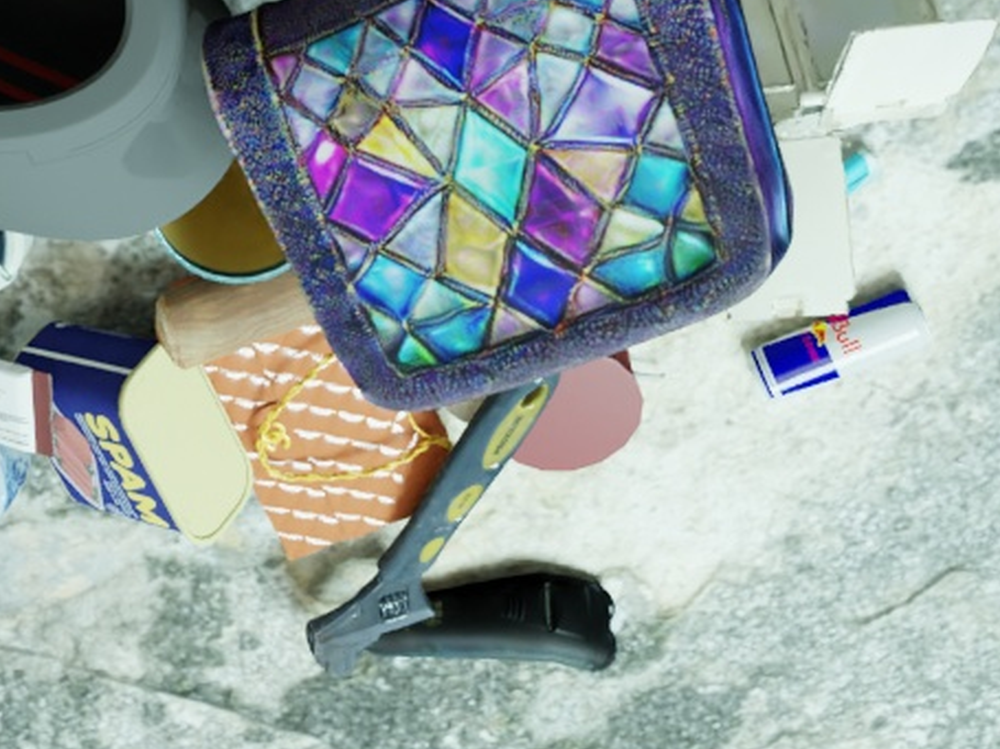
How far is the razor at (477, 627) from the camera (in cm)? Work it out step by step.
Edge pixels: (373, 643), (614, 660)
True size across the view: about 14.1 cm
Apparent size = sqrt((614 - 373)^2 + (660 - 643)^2) = 242 px
Focal length: about 2020 px
Distance = focal length * true size / apparent size = 2020 * 14.1 / 242 = 117.7 cm
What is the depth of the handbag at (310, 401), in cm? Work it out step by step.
Edge pixels: (190, 279), (345, 543)
True size across the view: about 16.4 cm
Apparent size = sqrt((345 - 190)^2 + (543 - 279)^2) = 306 px
Distance = focal length * true size / apparent size = 2020 * 16.4 / 306 = 108.3 cm
